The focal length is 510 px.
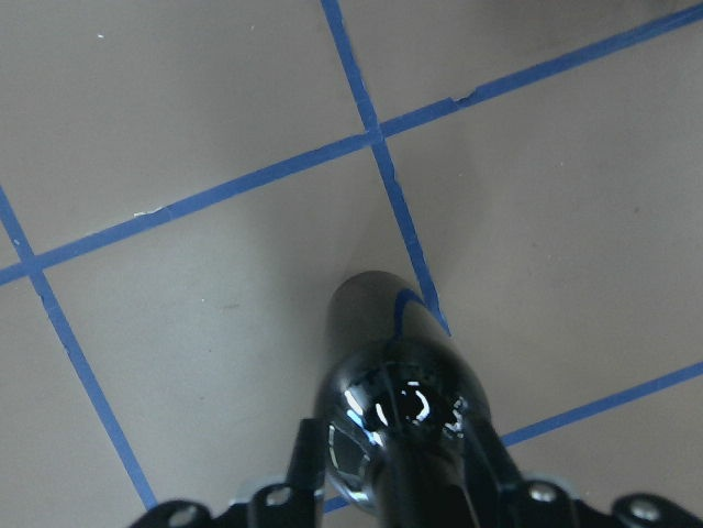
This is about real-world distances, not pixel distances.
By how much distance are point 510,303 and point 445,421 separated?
0.195 m

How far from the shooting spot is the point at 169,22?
0.312 m

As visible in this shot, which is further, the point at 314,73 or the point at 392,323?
the point at 314,73

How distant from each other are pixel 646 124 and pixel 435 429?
27.6cm

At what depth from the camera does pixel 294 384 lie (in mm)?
360

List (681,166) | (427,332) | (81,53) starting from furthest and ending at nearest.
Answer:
1. (681,166)
2. (81,53)
3. (427,332)

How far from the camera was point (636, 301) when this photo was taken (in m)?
0.360

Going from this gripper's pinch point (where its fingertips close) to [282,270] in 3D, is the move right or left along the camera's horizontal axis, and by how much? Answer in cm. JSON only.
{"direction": "left", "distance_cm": 6.2}

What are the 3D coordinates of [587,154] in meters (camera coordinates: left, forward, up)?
(-0.154, 0.339, 0.072)

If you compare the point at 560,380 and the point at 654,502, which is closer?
the point at 654,502

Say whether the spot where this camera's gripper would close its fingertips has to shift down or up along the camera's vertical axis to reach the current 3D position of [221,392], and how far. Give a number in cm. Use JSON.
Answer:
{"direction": "down", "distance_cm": 3.3}

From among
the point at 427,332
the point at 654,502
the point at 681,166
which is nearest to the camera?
the point at 654,502

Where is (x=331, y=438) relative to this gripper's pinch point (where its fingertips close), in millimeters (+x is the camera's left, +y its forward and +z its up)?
(21, 31, -8)

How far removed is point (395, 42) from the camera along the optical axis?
0.320 m

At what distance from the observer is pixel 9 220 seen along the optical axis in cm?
33.0

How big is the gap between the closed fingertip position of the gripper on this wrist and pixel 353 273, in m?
0.194

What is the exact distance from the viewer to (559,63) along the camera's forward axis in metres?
0.327

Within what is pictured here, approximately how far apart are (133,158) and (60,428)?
7.78 inches

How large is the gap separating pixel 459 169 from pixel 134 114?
0.695 ft

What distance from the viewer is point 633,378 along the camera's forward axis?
37.1 cm

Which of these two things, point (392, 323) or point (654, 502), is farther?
point (392, 323)

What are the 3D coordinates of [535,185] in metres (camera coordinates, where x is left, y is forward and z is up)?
(-0.120, 0.341, 0.052)

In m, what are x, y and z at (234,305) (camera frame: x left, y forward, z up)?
(0.083, 0.347, -0.029)

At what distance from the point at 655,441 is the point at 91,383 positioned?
1.357 feet

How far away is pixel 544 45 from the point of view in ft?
1.065

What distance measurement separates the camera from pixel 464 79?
1.071ft

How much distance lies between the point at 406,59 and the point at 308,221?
121 millimetres
